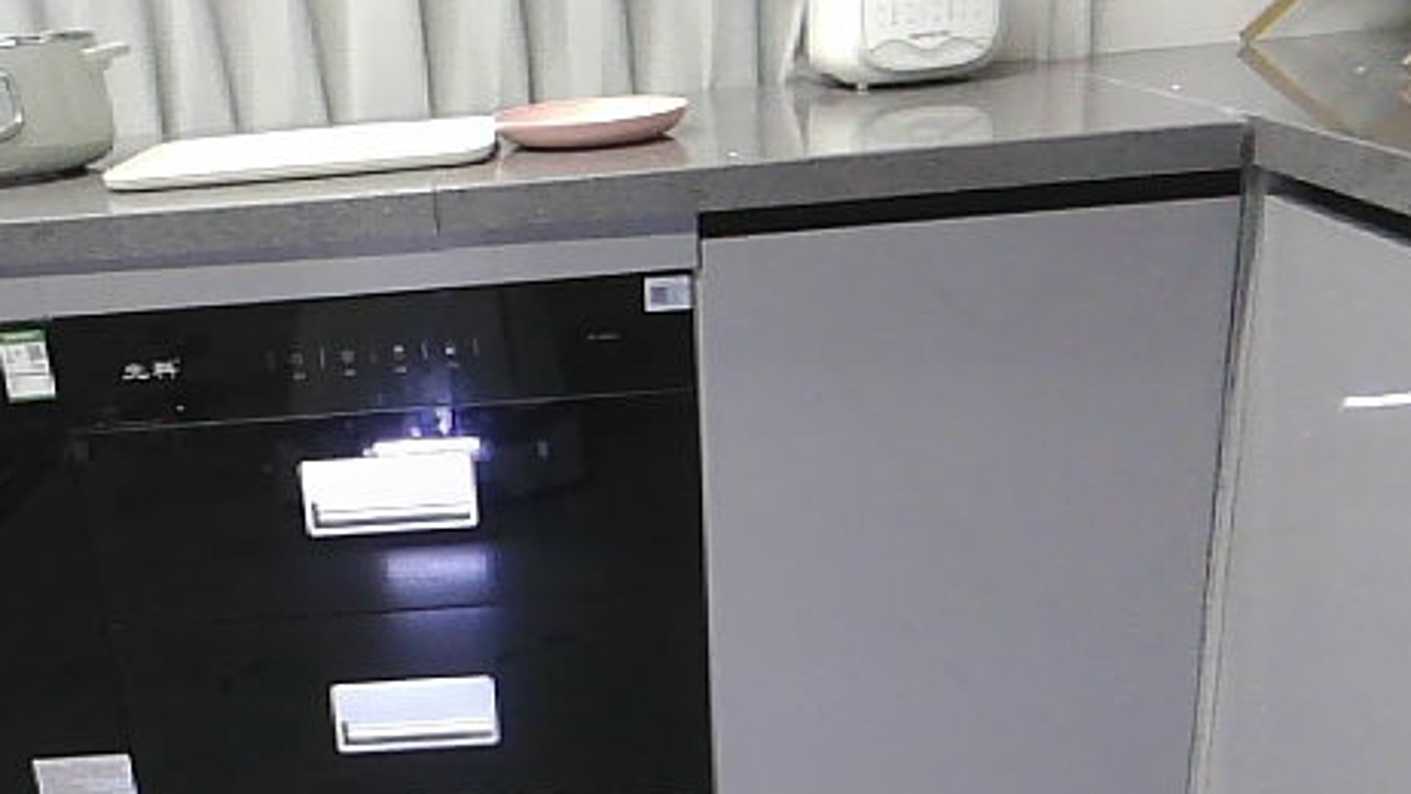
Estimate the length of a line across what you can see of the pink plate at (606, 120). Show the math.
Physical size ≈ 17.3 cm
Edge pixels: (499, 128), (679, 116)
Size in the image = √((679 − 499)² + (128 − 116)²) = 180 px
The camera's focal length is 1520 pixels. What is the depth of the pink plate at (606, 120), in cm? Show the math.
Depth = focal length × physical size ÷ size in the image = 1520 × 17.3 ÷ 180 = 146.1 cm
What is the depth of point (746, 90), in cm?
180.3
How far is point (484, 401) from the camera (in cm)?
139.4
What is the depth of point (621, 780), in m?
1.546
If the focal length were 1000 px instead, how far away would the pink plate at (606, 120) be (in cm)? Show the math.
Depth = focal length × physical size ÷ size in the image = 1000 × 17.3 ÷ 180 = 96.1 cm
